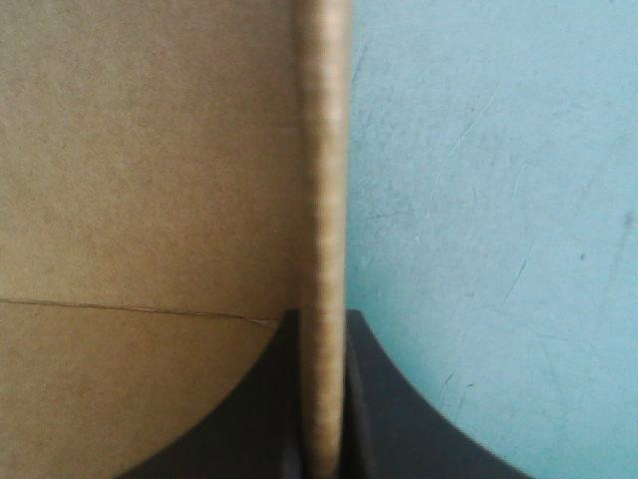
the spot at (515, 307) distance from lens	30.9 centimeters
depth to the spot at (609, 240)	31.1 centimeters
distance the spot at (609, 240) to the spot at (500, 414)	12.7 centimeters
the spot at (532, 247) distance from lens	31.3 centimeters
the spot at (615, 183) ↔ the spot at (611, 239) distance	3.6 centimeters
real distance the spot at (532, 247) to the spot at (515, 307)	3.9 centimeters
